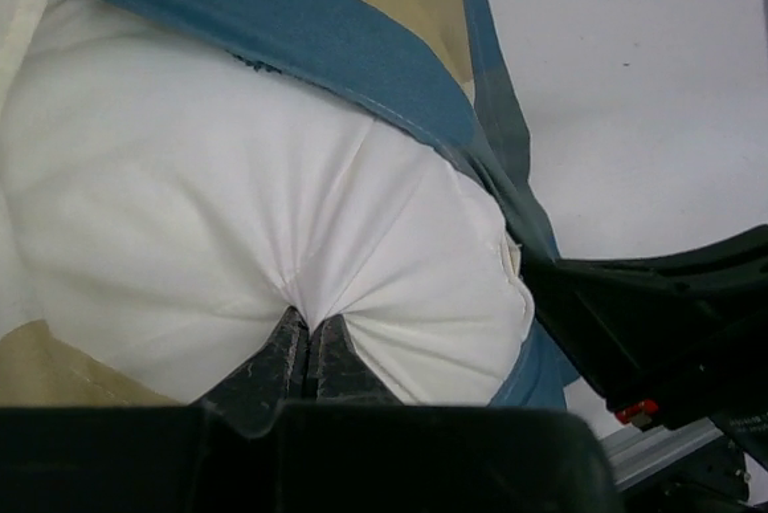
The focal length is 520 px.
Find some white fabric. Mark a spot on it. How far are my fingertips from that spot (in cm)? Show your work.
Where the fingertips would meet: pixel (316, 320), depth ≈ 14.9 cm
White fabric: pixel (193, 191), depth ≈ 16.8 cm
Ahead = object depth − fingertip depth = 16.8 − 14.9 = 1.9 cm
Right of the fingertips ≈ -4.0 cm
Down from the fingertips ≈ -4.0 cm
Straight-line distance = √(ahead² + right² + down²) = √(1.9² + (-4.0)² + (-4.0)²) = 6.0 cm
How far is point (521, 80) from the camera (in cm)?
38.3
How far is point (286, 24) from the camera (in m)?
0.181
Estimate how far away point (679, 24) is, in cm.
44.3
